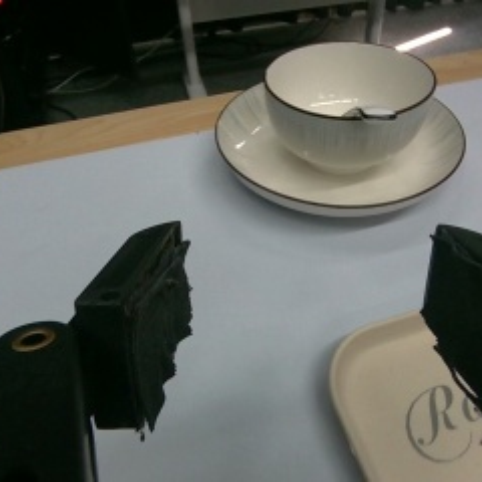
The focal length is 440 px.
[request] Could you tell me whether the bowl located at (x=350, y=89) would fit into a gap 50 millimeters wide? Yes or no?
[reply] No.
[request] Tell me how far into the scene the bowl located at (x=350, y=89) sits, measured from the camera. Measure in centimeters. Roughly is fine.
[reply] 34
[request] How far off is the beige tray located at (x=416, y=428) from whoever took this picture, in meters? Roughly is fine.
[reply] 0.20
